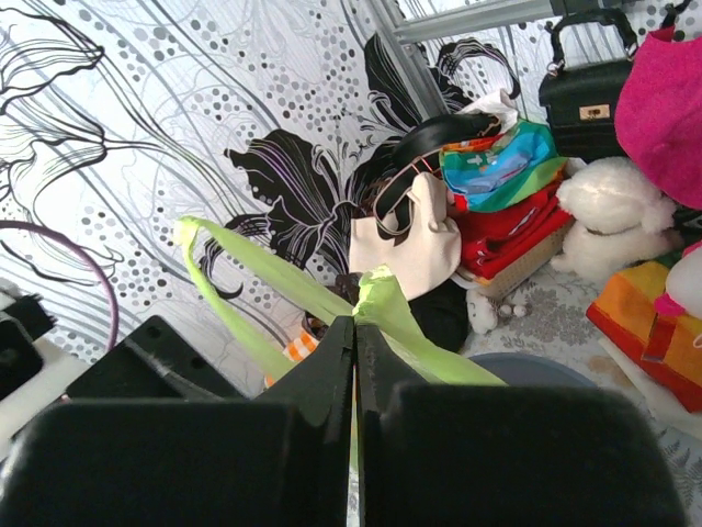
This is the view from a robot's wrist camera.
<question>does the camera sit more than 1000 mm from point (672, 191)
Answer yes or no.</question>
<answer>No.</answer>
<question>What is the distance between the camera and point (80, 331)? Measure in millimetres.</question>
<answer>Along the camera's viewing axis, point (80, 331) is 755 mm out.</answer>
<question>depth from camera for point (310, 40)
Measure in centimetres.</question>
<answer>Point (310, 40) sits 79.5 cm from the camera.</answer>
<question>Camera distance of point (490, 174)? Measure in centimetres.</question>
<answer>Point (490, 174) lies at roughly 76.4 cm from the camera.</answer>
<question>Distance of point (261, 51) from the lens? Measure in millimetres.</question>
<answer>Seen from the camera, point (261, 51) lies at a depth of 756 mm.</answer>
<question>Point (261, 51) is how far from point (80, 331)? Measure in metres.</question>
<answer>The straight-line distance between point (80, 331) and point (261, 51) is 0.596 m.</answer>
